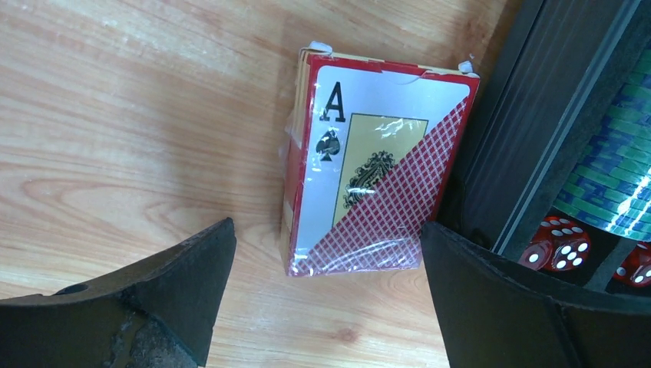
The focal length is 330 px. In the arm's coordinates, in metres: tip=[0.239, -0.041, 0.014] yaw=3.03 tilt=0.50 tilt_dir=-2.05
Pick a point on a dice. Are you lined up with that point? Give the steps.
Dice: at (633, 271)
Going straight down, the gripper lands at: (328, 225)
Error right in the image ≈ 0.141 m
Error up in the image ≈ -0.020 m
Image right, in the arm's axes = (cos(yaw), sin(yaw)) = (cos(3.03), sin(3.03)) = (-0.994, 0.111)
Image up, in the arm's axes = (-sin(yaw), cos(yaw)) = (-0.111, -0.994)
Move = error right · image right + error up · image up = 0.141 · (-0.994, 0.111) + (-0.020) · (-0.111, -0.994) = (-0.138, 0.036) m
New position = tip + move = (0.239, -0.041) + (-0.138, 0.036) = (0.101, -0.005) m
Distance to move = √((-0.138)² + 0.036²) = 0.143 m
Lined up (within 0.02 m)? 0.143 ≥ 0.02, so no
